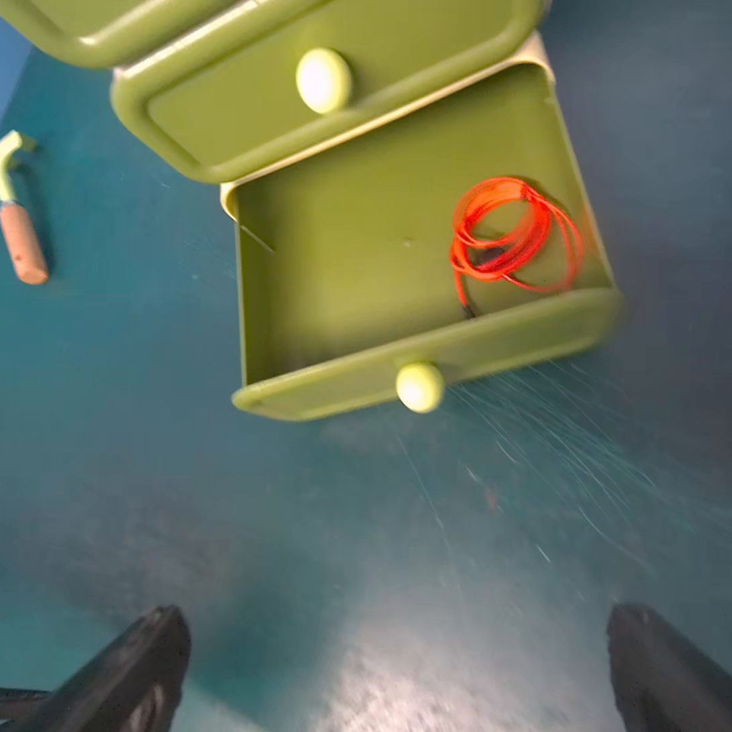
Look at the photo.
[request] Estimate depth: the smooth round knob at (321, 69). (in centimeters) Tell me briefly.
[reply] Close to 19.6 centimetres.
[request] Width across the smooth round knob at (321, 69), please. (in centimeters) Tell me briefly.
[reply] About 2.4 centimetres.
